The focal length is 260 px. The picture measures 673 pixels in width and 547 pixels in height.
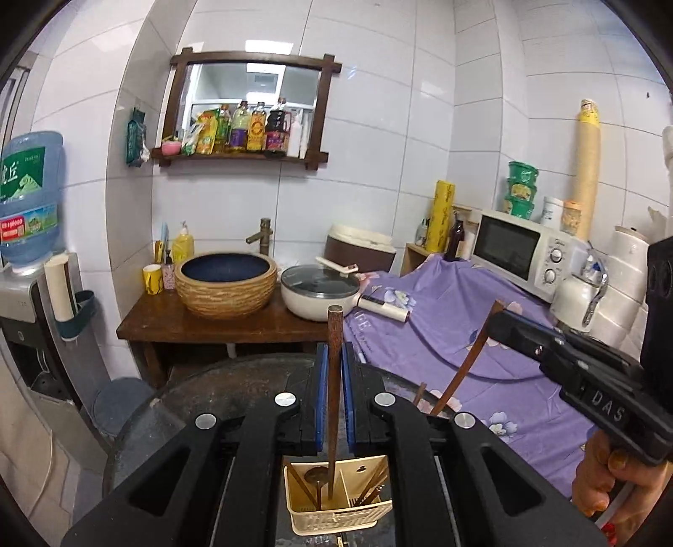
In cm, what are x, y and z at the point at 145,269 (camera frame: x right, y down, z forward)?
(-77.9, -5.4, 84.7)

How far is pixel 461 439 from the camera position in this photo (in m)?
0.054

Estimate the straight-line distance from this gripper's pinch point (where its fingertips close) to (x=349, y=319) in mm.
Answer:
780

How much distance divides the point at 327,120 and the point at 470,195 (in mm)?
774

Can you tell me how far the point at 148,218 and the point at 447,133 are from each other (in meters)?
1.566

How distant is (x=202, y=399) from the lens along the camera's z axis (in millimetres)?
483

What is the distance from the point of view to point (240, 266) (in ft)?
3.308

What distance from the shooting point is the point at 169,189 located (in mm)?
908

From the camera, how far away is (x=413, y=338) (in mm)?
839

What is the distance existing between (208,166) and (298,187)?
0.417 m

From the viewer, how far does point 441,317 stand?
904 mm

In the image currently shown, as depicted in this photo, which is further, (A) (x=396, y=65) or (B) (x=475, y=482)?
(A) (x=396, y=65)

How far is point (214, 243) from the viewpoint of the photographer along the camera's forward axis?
3.497 feet

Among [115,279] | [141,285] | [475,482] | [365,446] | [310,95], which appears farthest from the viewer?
[310,95]

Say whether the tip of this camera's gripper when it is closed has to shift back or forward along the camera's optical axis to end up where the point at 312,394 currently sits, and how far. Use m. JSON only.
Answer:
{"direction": "back", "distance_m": 0.049}

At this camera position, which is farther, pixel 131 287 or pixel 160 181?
pixel 160 181

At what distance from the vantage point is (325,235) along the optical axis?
1.214m

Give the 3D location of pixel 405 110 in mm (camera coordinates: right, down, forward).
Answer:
(351, -875, 1063)

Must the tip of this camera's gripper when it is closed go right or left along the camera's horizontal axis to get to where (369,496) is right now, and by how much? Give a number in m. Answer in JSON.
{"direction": "right", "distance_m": 0.045}

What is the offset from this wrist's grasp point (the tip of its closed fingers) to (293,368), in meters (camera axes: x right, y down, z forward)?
(-0.111, 0.189, 0.517)

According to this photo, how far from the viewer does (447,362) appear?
0.770 m

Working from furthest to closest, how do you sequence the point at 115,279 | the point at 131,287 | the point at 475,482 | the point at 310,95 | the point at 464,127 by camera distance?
the point at 464,127, the point at 310,95, the point at 131,287, the point at 115,279, the point at 475,482

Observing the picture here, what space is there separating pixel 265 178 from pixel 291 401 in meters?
1.112

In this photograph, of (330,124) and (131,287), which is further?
(330,124)

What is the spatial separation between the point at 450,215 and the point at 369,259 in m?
0.492

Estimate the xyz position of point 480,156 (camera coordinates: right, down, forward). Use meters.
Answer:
(0.709, -0.620, 1.007)

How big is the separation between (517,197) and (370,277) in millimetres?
714
